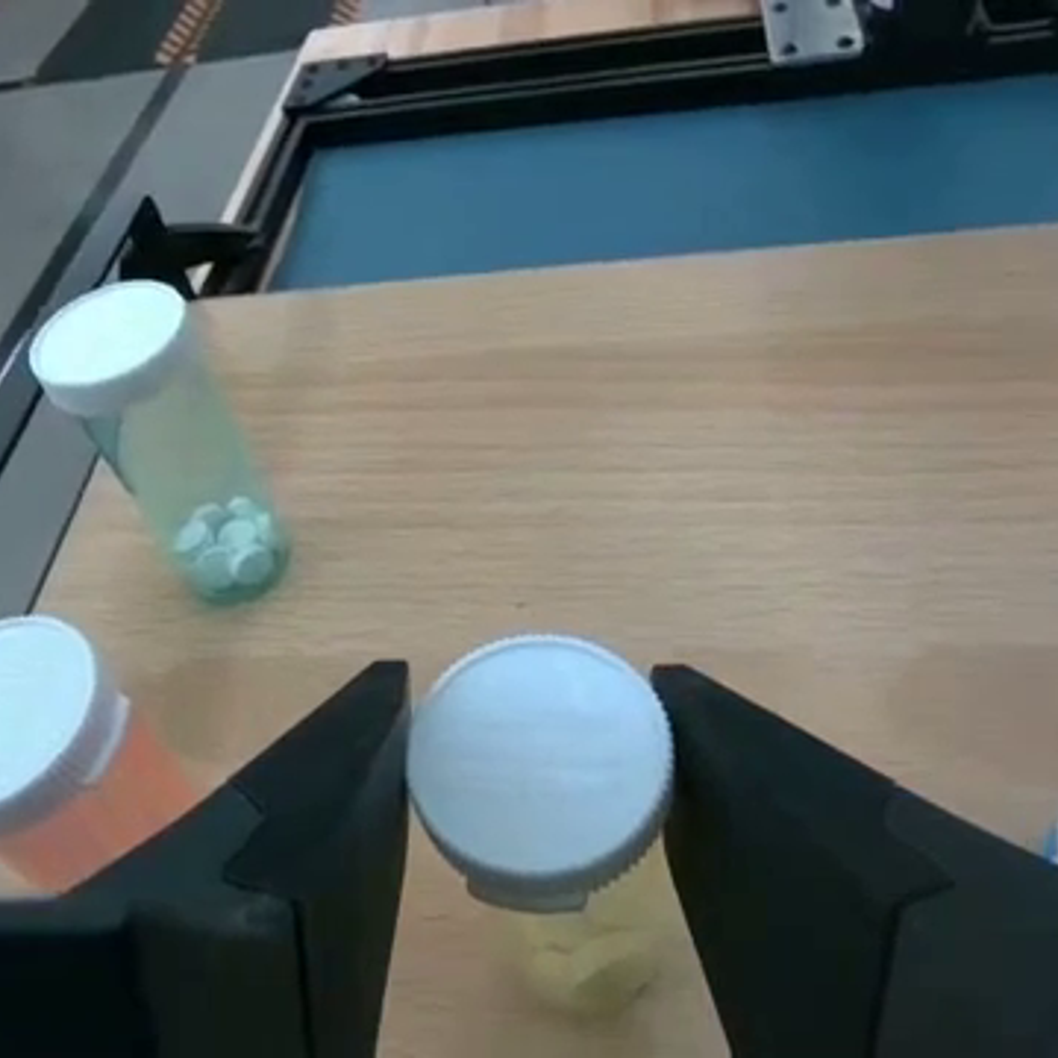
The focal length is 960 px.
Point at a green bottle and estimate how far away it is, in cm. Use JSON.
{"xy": [171, 442], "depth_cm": 16.2}
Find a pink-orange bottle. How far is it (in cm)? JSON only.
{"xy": [24, 756], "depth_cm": 10.4}
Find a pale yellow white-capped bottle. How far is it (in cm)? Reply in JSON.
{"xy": [533, 780], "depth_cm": 8.4}
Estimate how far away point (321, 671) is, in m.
0.17
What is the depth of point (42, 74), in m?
2.80
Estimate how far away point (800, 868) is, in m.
0.07
